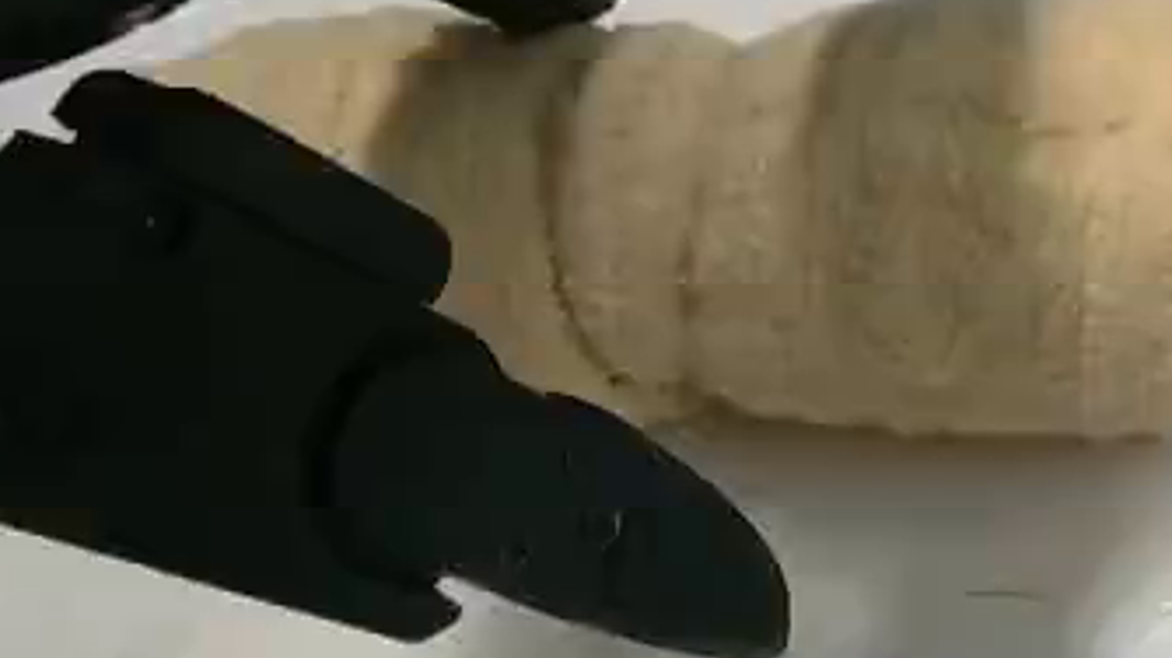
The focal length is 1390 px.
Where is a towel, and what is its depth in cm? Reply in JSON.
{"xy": [890, 211], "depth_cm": 17.0}
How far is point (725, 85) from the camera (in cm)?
18.2
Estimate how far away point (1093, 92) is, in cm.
16.6
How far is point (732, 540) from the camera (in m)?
0.12
